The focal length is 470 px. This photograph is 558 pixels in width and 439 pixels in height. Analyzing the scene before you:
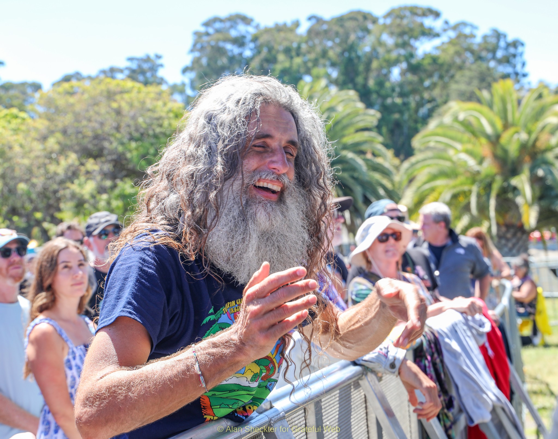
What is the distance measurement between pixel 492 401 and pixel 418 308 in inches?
67.0

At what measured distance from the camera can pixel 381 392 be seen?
223cm

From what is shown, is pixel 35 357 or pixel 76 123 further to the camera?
pixel 76 123

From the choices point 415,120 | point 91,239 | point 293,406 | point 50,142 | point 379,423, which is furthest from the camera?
point 415,120

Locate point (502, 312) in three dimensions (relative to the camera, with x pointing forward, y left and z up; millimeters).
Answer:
(4574, -2176, -907)

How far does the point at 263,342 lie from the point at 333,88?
47455 millimetres

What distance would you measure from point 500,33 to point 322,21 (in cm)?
2180

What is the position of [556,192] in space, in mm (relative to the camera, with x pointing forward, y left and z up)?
(13750, -8120, 789)

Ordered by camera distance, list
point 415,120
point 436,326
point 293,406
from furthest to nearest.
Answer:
point 415,120 → point 436,326 → point 293,406

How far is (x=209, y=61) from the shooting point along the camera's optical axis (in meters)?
57.6

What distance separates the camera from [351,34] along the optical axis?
182ft

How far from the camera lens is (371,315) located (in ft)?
6.11

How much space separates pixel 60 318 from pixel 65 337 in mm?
203

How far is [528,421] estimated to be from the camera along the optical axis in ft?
17.5

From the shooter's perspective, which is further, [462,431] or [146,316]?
[462,431]

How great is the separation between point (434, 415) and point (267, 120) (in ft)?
5.48

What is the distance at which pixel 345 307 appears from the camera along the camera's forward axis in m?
2.49

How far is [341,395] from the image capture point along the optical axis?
2.02 m

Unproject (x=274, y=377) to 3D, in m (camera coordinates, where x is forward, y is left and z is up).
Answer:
(1.65, 0.01, -0.55)

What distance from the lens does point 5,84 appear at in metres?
55.8

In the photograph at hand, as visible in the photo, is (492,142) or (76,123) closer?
(492,142)

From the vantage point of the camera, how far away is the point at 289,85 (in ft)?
6.70

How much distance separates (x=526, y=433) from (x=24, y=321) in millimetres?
4916
